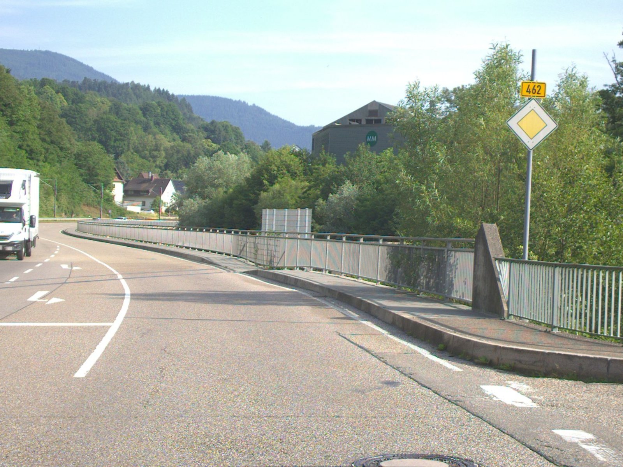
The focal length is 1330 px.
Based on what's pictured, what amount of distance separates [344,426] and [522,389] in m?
3.26

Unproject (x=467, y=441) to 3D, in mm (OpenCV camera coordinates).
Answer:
(1144, 1514, 9769)

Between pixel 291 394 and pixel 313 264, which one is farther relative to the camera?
pixel 313 264

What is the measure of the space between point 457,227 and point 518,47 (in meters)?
3.71

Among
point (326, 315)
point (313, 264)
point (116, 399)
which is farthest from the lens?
point (313, 264)

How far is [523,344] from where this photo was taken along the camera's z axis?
16.2 m

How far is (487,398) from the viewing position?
1251 centimetres

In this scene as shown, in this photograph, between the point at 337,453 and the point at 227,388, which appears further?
the point at 227,388

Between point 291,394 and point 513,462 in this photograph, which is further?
point 291,394

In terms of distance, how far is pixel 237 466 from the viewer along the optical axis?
28.8ft

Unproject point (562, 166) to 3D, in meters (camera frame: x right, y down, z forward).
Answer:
(5.22, -1.38, 27.74)

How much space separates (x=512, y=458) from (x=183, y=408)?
350 cm

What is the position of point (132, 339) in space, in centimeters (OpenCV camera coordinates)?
(-254, 149, 1890)

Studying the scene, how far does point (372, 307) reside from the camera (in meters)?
25.1

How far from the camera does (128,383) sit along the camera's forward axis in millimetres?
13377

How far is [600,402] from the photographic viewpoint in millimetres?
12211

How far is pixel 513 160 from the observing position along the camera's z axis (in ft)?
85.6

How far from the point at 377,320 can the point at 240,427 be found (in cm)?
1285

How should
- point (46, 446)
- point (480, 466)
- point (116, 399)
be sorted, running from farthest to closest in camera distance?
point (116, 399), point (46, 446), point (480, 466)

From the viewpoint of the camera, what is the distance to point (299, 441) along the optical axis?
385 inches

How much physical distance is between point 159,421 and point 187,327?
10691 mm

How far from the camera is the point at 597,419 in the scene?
11100 millimetres

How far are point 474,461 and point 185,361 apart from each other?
715 centimetres
